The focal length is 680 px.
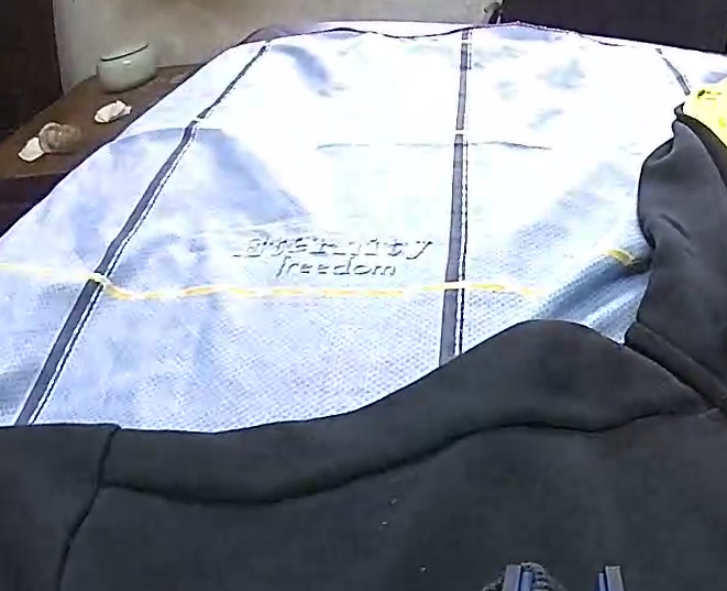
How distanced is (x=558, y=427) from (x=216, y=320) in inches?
5.67

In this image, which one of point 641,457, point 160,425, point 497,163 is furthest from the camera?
point 497,163

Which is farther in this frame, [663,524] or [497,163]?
[497,163]

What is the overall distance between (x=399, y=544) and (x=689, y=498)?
0.277 feet

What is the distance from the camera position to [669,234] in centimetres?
25.2

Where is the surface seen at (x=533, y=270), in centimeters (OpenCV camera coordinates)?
(7.0, -1.1, 27.6)

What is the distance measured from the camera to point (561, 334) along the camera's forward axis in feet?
0.702

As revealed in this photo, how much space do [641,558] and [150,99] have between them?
1.287 m

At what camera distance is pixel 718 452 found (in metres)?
0.180

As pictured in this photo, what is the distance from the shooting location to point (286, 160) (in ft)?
1.223

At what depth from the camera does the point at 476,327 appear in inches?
9.85

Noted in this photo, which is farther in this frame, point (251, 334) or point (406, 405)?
point (251, 334)

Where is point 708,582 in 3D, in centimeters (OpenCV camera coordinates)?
(8.7, 7.4, 14.7)

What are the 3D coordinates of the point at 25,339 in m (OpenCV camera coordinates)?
(-0.145, 0.011, 0.262)

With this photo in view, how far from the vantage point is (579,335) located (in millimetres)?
215

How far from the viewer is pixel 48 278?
11.62 inches

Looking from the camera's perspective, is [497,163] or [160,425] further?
[497,163]

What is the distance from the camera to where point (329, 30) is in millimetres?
550

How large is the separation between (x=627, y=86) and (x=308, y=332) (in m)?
0.314

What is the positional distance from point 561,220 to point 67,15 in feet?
4.950

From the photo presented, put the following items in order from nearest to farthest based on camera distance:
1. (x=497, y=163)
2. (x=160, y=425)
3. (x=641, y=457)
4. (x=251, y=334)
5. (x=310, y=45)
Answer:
(x=641, y=457) < (x=160, y=425) < (x=251, y=334) < (x=497, y=163) < (x=310, y=45)

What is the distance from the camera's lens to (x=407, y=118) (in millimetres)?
411

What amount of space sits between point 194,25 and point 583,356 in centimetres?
138.5
